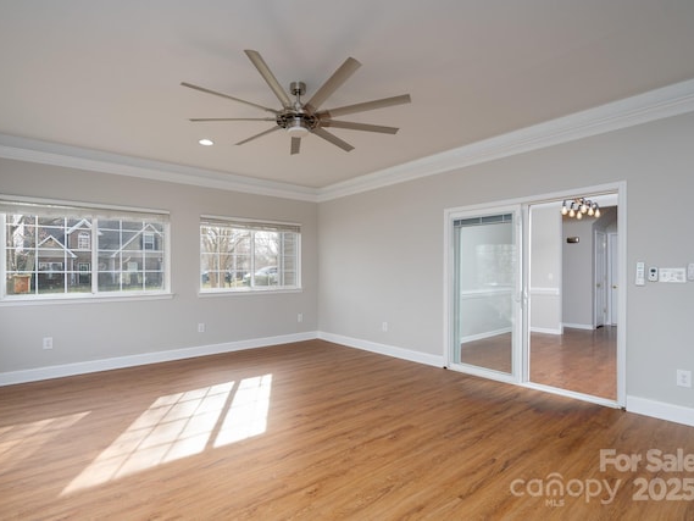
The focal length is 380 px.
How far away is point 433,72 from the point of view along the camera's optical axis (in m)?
2.80

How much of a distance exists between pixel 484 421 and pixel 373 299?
2815 millimetres

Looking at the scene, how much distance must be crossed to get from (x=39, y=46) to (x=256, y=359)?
4.01 meters

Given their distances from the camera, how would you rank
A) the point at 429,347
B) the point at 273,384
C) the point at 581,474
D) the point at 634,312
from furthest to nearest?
the point at 429,347 > the point at 273,384 > the point at 634,312 > the point at 581,474

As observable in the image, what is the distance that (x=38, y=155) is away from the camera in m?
4.19

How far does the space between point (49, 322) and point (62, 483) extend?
2.74 m

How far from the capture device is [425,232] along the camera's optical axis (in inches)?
201

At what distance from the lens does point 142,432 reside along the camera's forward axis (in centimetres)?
293

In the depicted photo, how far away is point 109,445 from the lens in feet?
8.88

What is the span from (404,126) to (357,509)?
3.25 meters

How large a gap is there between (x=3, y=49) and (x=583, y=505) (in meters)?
4.47

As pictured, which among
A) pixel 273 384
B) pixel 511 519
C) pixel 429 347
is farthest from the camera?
pixel 429 347

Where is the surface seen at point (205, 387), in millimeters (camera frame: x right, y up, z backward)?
(-1516, -1357, -4022)

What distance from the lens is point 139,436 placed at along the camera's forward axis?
287cm

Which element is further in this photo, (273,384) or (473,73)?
(273,384)

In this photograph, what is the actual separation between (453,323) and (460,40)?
3.26 meters

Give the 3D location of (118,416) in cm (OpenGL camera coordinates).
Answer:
(-198, -135, -323)

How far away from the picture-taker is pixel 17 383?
4.07 metres

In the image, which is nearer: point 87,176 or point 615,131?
point 615,131

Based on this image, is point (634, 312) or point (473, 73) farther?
point (634, 312)

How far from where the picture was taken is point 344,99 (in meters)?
3.17

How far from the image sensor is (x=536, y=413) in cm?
340

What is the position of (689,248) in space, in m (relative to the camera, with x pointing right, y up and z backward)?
(2.74, 0.10, -3.13)
